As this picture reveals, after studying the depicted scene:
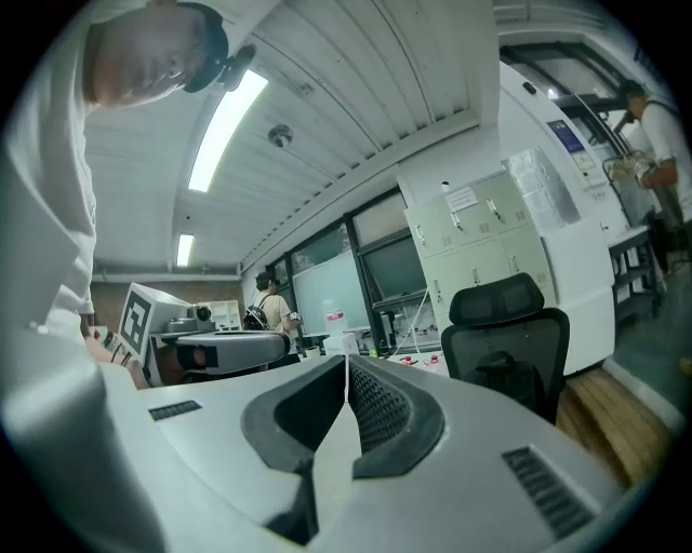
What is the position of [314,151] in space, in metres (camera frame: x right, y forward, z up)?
(-0.375, 1.594, 1.416)

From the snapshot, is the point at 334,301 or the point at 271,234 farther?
the point at 271,234

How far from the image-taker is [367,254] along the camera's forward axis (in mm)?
2349

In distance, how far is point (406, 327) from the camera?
6.958 feet

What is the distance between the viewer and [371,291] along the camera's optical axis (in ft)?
7.499

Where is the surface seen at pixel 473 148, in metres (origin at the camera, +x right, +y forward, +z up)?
(1.365, 1.237, 1.376)

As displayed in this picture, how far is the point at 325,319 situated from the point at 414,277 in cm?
123.9

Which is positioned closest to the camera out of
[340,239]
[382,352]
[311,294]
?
[382,352]

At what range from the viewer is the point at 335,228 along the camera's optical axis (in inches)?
105.74

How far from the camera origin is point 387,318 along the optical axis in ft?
7.375

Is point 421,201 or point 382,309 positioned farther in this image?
point 382,309

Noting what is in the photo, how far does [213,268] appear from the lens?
3603mm

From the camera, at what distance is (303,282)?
3.123 m

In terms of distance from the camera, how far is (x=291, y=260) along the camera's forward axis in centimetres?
338.7

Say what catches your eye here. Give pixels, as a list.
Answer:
- dark bag (509, 379)

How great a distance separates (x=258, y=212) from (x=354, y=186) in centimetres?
155.4

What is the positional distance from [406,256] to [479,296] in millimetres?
1560

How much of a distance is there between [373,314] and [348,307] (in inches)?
17.32
